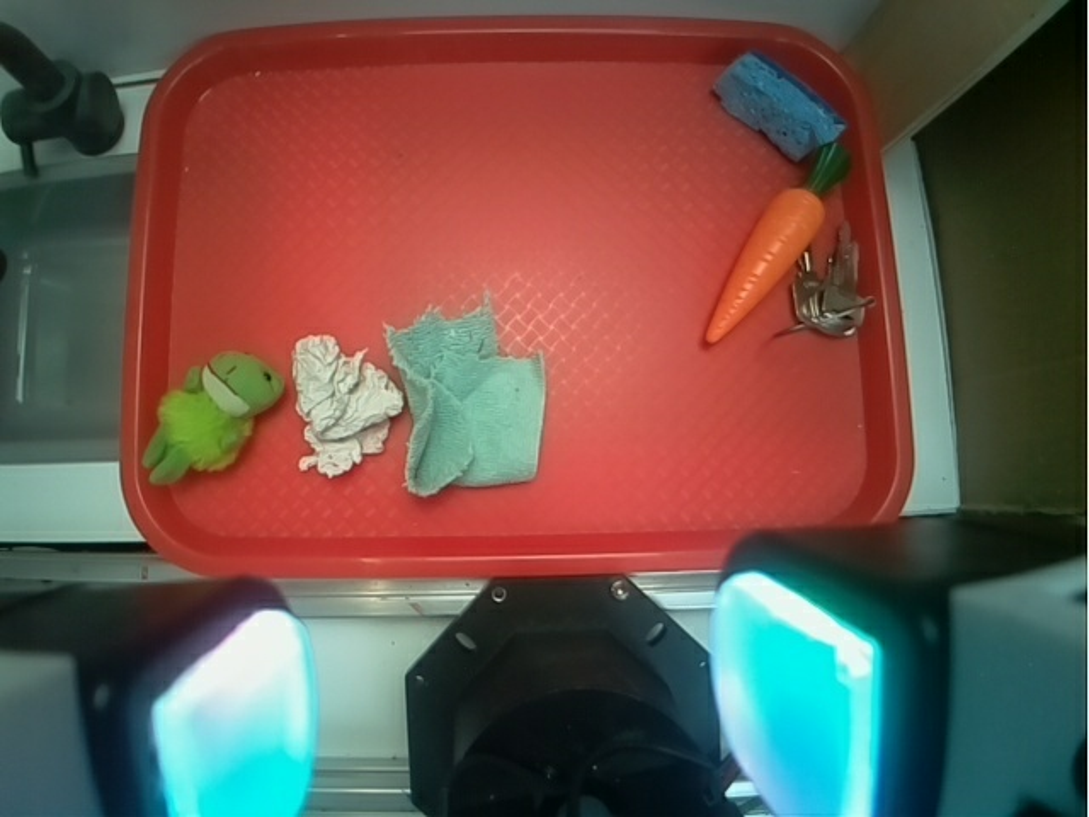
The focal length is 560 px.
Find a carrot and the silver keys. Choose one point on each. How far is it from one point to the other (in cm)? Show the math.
Carrot: pixel (766, 264), depth ~ 28.7 cm
Silver keys: pixel (829, 297), depth ~ 29.8 cm
Offset across the image ~ 4.3 cm
Depth offset = 29.8 - 28.7 = 1.1 cm
Distance = sqrt(offset across the image**2 + depth offset**2) = sqrt(4.3**2 + 1.1**2) = 4.4 cm
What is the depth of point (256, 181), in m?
0.310
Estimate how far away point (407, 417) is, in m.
0.295
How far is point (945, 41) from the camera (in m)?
0.242
